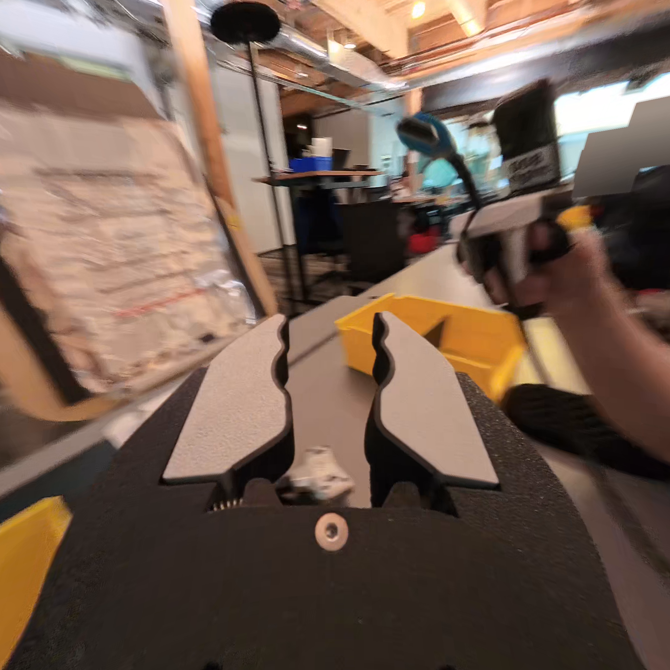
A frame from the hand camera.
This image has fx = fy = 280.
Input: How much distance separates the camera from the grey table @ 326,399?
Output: 19.9 inches.
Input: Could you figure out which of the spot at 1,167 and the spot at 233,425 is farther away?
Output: The spot at 1,167.
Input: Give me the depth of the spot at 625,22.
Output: 139.6 inches.
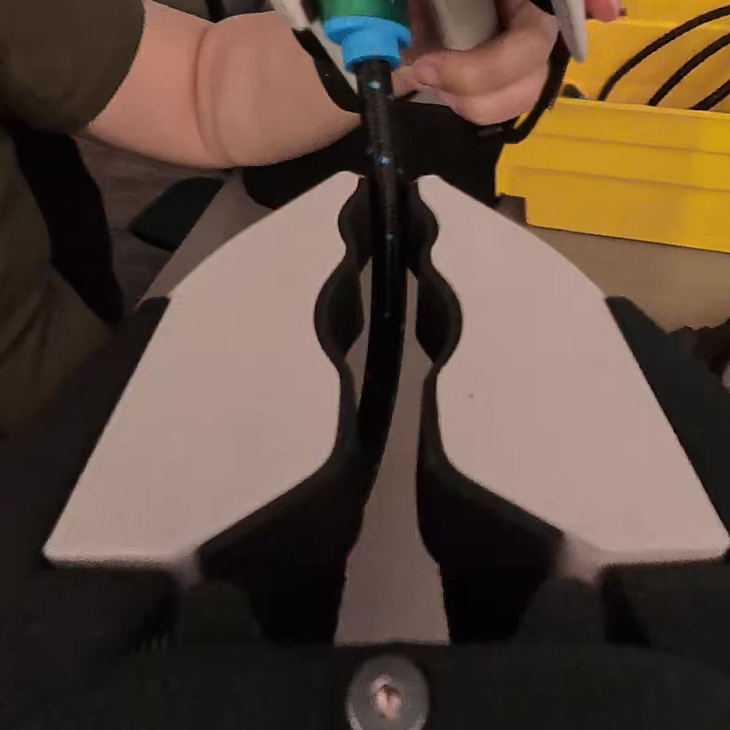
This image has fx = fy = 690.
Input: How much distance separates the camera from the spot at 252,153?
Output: 17.3 inches.
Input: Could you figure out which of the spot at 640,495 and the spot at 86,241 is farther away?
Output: The spot at 86,241.
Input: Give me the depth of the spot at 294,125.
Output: 16.0 inches.
